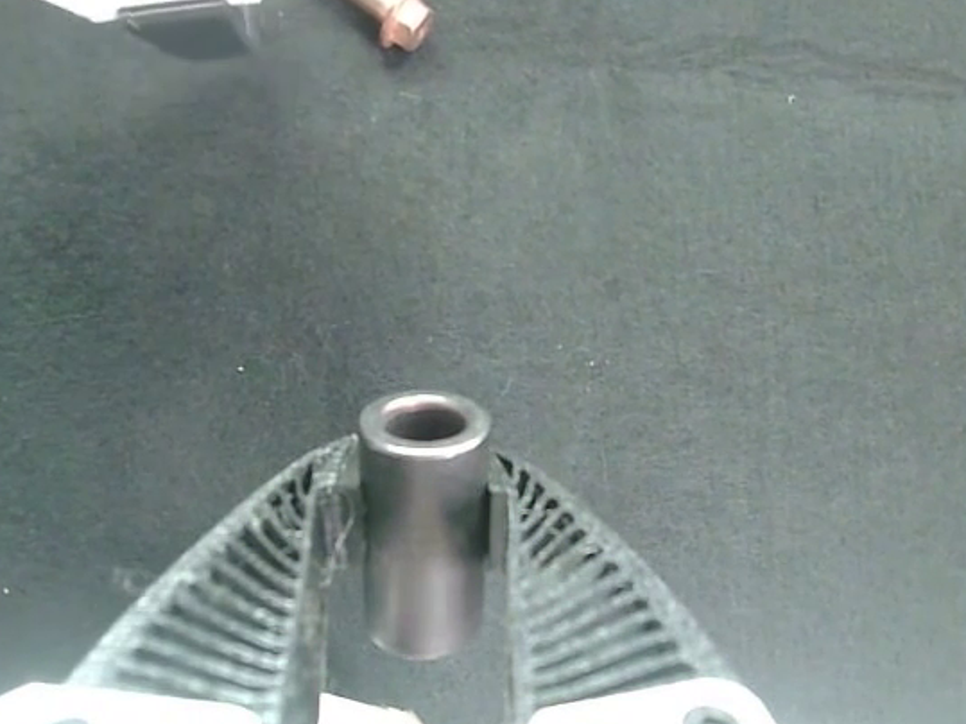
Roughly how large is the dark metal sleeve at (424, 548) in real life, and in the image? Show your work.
Real size ≈ 4.3 cm
Edges: (424, 391), (424, 658)
Size in pixels = 658 − 391 = 267 px
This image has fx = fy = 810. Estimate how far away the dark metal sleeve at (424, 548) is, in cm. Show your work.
Distance = focal length × real size / size in pixels = 810 × 4.3 / 267 = 13.0 cm
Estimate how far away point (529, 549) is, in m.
0.108
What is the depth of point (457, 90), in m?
0.261
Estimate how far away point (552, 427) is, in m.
0.249
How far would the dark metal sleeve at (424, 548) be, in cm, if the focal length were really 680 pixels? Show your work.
Distance = focal length × real size / size in pixels = 680 × 4.3 / 267 = 11.0 cm
